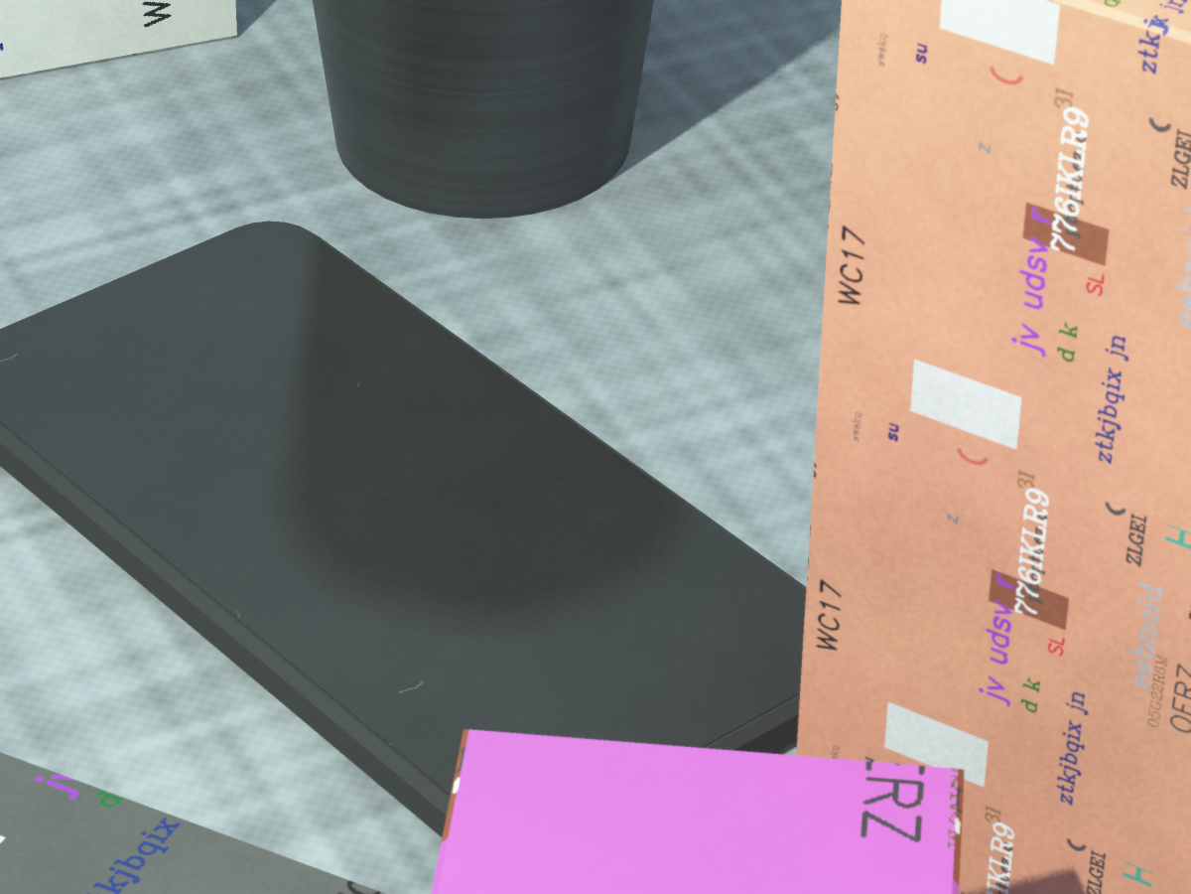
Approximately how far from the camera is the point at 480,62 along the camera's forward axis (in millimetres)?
697

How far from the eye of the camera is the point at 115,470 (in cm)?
64.7

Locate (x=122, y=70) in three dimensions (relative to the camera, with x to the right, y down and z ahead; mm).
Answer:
(-88, -70, 759)

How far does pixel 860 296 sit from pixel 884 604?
0.044 meters

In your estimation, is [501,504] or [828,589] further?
[501,504]

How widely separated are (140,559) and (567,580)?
66 millimetres

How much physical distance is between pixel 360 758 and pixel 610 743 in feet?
0.393

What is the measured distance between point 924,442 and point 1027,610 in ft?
0.080

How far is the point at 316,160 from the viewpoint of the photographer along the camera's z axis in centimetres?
73.5

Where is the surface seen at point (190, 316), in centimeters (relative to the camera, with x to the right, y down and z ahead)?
(-6.7, -2.2, 68.1)

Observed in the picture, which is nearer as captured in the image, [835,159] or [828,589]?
[835,159]

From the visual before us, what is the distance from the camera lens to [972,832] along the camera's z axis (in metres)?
0.517

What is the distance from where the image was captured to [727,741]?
1.960 feet

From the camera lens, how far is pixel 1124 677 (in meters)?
0.490

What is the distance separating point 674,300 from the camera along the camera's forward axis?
701 mm

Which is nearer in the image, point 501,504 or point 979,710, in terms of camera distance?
point 979,710

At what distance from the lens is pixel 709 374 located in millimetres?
684

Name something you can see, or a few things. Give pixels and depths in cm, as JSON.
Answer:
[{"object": "phone", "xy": [388, 518], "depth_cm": 63.8}]
